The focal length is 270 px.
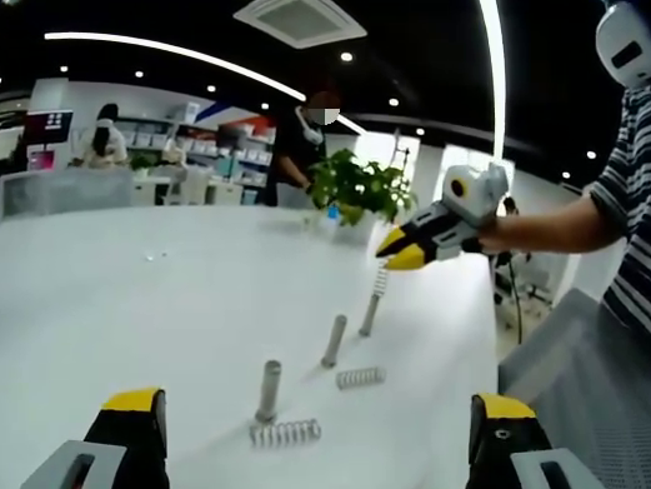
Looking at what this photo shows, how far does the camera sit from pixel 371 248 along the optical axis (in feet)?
3.078

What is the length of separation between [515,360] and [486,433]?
13.42 inches

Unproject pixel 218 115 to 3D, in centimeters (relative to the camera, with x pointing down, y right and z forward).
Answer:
(-263.3, -211.7, 456.7)

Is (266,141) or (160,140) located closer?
(160,140)

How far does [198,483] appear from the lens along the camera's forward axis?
0.330 ft

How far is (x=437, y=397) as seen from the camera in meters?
0.234

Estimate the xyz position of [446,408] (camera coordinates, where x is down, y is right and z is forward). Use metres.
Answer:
(0.166, 0.128, 0.215)

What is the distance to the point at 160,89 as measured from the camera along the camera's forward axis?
358.5 cm

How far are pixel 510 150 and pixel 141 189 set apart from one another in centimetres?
563.3

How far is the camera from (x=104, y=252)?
1.317ft

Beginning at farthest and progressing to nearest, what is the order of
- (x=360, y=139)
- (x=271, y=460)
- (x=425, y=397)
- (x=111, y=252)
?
1. (x=360, y=139)
2. (x=111, y=252)
3. (x=425, y=397)
4. (x=271, y=460)

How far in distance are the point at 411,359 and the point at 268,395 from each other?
8.15 inches

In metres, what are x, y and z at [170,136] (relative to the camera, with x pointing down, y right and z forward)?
(-2.097, -2.865, 4.073)

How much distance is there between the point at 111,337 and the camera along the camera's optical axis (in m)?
0.204

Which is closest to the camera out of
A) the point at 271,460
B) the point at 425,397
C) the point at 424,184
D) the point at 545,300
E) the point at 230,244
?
the point at 271,460

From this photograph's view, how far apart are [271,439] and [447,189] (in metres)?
0.337

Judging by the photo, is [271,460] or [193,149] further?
[193,149]

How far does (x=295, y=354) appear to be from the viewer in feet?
0.885

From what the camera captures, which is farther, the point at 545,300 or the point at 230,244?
the point at 545,300

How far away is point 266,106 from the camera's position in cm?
500.0

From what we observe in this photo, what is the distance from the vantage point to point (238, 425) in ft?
0.526

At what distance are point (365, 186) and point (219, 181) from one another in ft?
8.460

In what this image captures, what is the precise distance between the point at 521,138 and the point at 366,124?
3.192 meters
